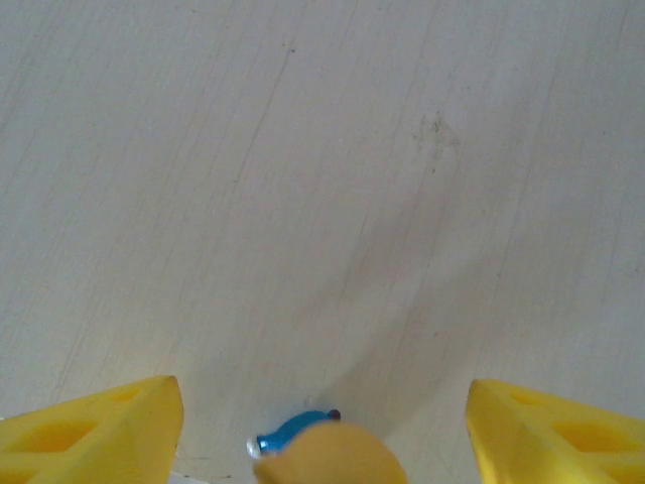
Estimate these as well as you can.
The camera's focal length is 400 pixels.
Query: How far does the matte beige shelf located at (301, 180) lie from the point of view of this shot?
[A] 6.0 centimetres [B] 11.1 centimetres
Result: B
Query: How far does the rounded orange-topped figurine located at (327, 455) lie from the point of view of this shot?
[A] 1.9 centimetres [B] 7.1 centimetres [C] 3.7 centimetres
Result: B
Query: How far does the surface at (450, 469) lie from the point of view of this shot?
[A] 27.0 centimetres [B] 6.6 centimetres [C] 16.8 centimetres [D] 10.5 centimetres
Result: D
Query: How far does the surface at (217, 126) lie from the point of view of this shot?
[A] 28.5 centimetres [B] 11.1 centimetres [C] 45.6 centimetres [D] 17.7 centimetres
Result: B
